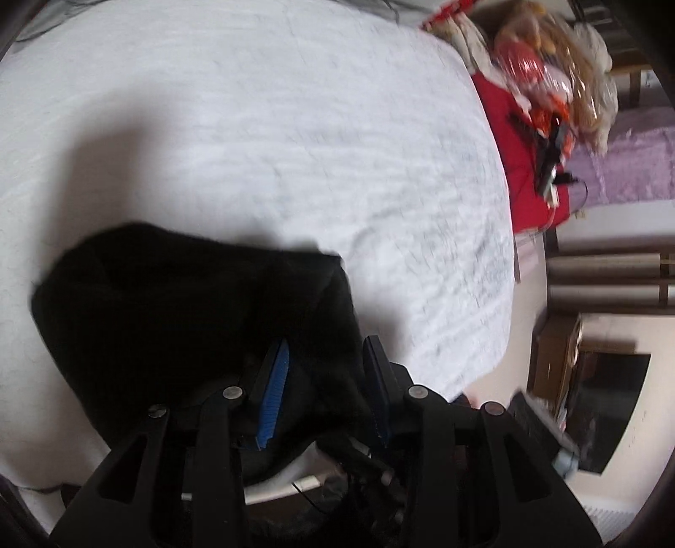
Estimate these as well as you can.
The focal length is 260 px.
Measured in 3D, the distance from pixel x=528, y=303 to pixel x=449, y=272 is 1673 millimeters.
Pixel x=301, y=113 is at a depth of 169 millimeters.
Pixel x=270, y=350 lies at roughly 102 millimeters from the camera.
Between pixel x=449, y=272 and pixel x=528, y=303, the object deeper in the scene is pixel x=528, y=303.
Pixel x=529, y=179 is at a depth of 421 millimeters.
Measured point to point, pixel x=430, y=285 and pixel x=529, y=179 are 466 millimeters apart.
